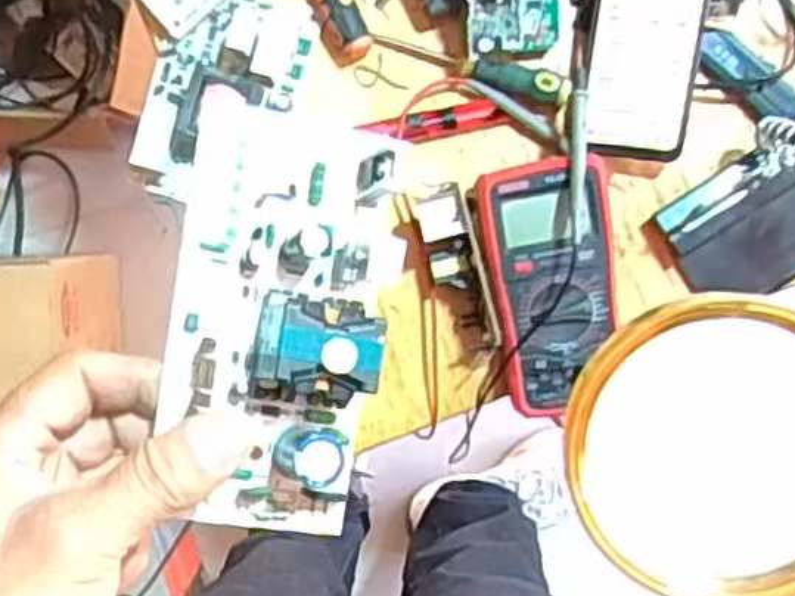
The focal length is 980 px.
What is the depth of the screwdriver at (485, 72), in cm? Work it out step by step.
Edge pixels: (373, 42), (570, 89)
True span across the view ≈ 14.8 cm
Apparent span = √((570 − 373)² + (89 − 42)²) = 203 px
Depth = focal length × true span / apparent span = 980 × 14.8 / 203 = 71.4 cm
